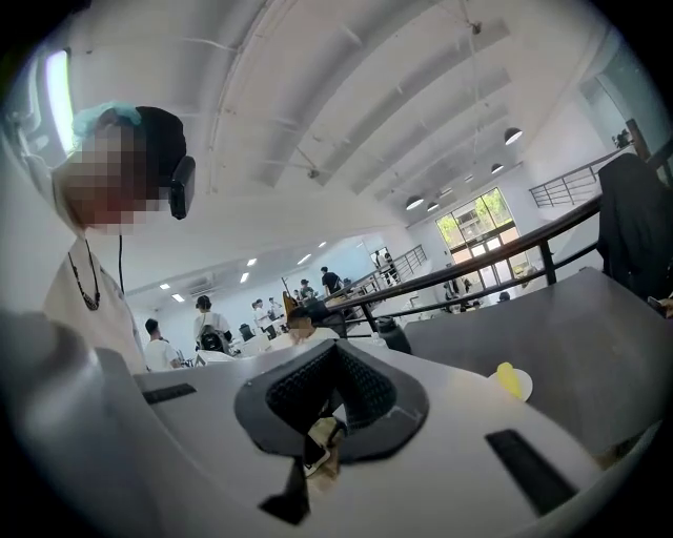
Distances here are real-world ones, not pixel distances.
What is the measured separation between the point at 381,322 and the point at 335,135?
332.1 centimetres

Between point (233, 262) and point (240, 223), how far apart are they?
0.701 m

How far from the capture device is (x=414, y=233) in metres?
6.406

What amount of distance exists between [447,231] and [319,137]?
6036 mm

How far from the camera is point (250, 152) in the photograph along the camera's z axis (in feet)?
6.593

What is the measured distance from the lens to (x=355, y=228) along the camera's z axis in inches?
171.80

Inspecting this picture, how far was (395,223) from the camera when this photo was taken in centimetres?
589.1

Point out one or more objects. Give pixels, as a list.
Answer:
- corn cob (508,379)

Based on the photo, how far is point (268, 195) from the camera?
291.6 cm

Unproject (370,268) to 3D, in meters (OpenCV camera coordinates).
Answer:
(1.241, -0.039, 5.680)

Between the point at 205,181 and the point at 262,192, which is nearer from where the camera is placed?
the point at 205,181

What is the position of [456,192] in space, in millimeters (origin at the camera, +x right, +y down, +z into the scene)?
(4594, -2928, 4906)

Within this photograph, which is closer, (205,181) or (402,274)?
(205,181)

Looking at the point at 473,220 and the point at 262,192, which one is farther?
the point at 473,220

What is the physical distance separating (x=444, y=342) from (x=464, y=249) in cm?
679.3

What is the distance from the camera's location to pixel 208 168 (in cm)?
171.0

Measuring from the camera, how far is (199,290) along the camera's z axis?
16.522 feet

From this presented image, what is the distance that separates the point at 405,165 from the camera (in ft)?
13.177
